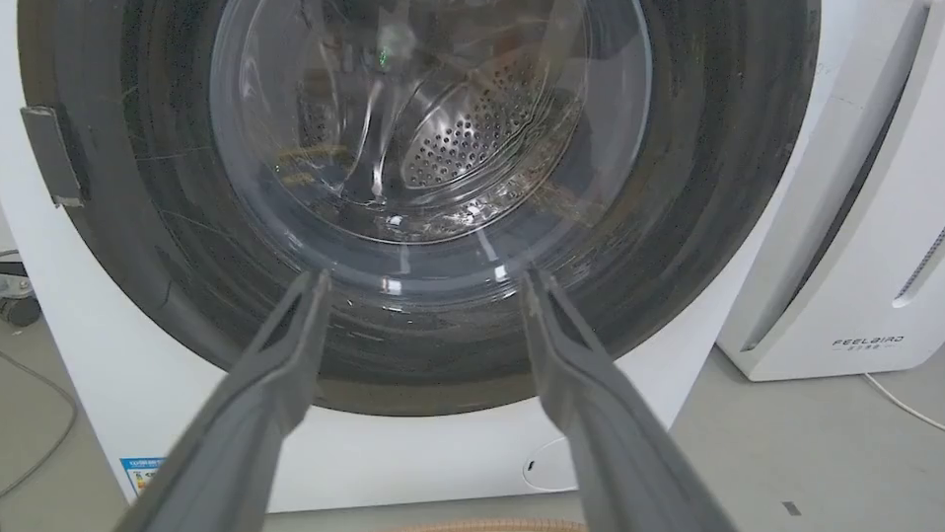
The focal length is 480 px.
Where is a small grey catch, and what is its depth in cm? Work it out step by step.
Location: (49, 154)
Opposite edges: (35, 105), (68, 207)
Size in the image = sqrt((68 - 35)^2 + (207 - 105)^2) = 107 px
Physical size ≈ 6.2 cm
Depth = focal length * physical size / size in the image = 480 * 6.2 / 107 = 27.8 cm
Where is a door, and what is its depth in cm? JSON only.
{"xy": [417, 112], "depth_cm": 38.5}
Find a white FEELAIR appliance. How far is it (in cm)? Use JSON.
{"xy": [893, 160], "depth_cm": 57.9}
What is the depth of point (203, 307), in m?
0.360
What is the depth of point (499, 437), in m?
0.527
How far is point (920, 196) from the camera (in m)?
0.610
